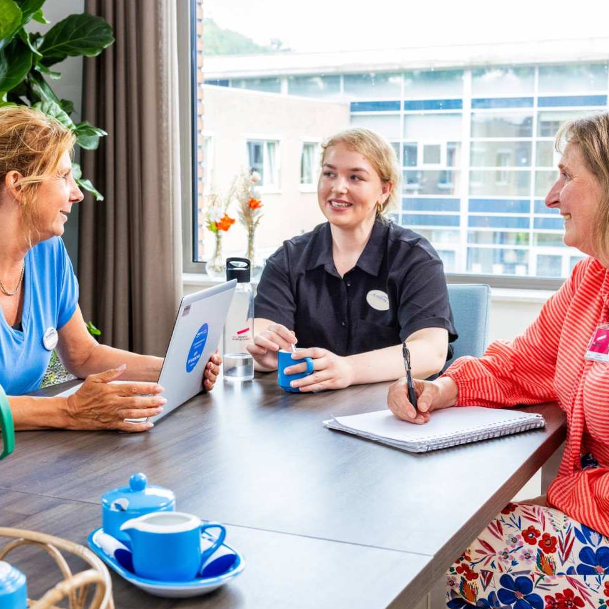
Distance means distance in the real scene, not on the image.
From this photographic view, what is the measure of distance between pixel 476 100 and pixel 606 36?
21.9 inches

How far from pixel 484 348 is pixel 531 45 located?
1590 millimetres

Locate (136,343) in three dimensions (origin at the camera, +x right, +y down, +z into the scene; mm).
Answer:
(-750, 175, 3802)

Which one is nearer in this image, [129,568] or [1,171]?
[129,568]

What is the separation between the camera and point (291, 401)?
181 centimetres

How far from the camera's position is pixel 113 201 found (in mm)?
3757

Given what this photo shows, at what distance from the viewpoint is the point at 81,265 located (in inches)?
150

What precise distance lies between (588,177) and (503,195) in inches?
78.8

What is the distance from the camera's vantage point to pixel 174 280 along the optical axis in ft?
12.2

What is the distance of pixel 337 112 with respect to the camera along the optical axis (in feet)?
12.6

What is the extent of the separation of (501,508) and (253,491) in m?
0.38

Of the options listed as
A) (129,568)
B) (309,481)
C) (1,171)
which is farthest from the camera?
(1,171)

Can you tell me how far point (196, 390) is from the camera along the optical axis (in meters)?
1.83

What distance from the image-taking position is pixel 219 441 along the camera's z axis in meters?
1.50

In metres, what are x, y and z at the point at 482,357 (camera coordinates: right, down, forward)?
(0.39, 0.12, 1.87)

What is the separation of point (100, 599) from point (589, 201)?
125cm

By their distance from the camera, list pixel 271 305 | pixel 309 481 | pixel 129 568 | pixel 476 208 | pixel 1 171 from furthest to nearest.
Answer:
pixel 476 208
pixel 271 305
pixel 1 171
pixel 309 481
pixel 129 568

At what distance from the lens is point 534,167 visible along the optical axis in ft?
11.5

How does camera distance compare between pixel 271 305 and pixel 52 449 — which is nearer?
pixel 52 449

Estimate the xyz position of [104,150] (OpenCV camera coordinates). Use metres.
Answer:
(-0.88, -0.68, 3.77)

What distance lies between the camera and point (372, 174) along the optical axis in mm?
2356

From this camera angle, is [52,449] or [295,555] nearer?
[295,555]

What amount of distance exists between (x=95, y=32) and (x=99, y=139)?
1.65 ft
